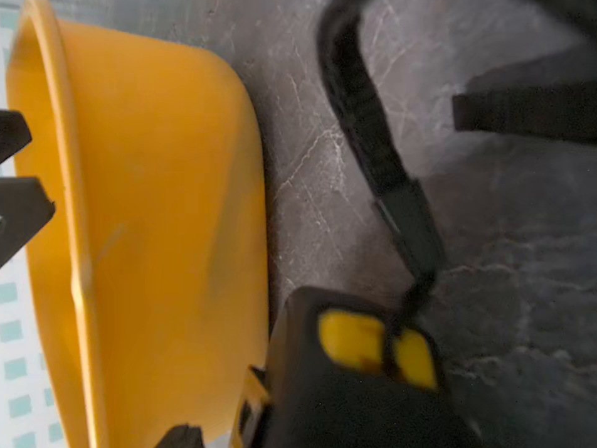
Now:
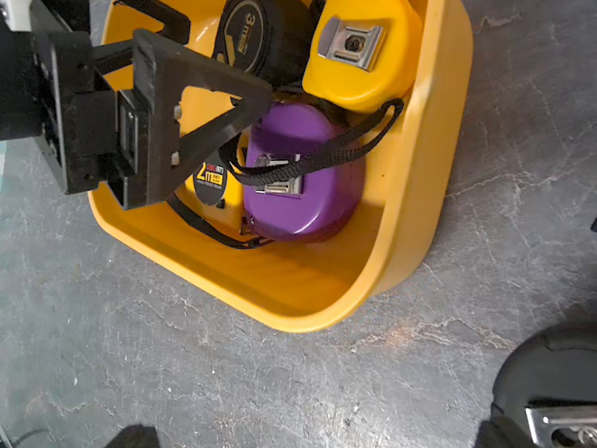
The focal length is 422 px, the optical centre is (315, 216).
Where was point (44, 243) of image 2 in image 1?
hidden
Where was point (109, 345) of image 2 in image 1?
hidden
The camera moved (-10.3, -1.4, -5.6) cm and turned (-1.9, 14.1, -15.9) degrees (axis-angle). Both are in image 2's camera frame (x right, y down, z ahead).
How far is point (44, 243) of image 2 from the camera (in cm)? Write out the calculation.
In image 1: hidden, so can't triangulate
Estimated depth ≈ 50.5 cm
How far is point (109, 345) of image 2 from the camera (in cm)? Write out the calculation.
In image 1: hidden, so can't triangulate
Estimated depth ≈ 38.9 cm
